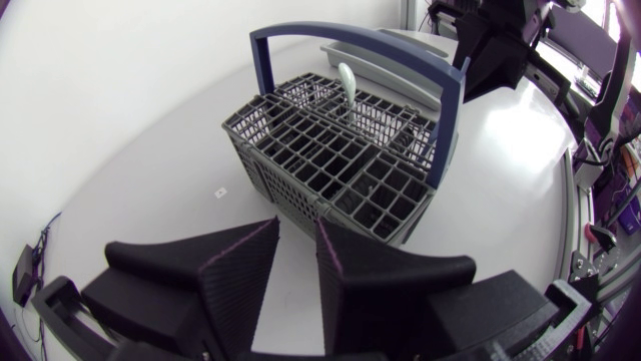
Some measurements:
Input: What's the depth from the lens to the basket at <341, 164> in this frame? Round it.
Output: 0.19 m
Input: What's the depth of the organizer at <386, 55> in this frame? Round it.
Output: 0.12 m
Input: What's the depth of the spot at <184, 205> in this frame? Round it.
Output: 0.32 m
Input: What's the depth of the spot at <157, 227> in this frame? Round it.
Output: 0.30 m
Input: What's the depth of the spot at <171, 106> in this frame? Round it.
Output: 0.55 m
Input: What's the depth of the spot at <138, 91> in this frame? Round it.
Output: 0.45 m
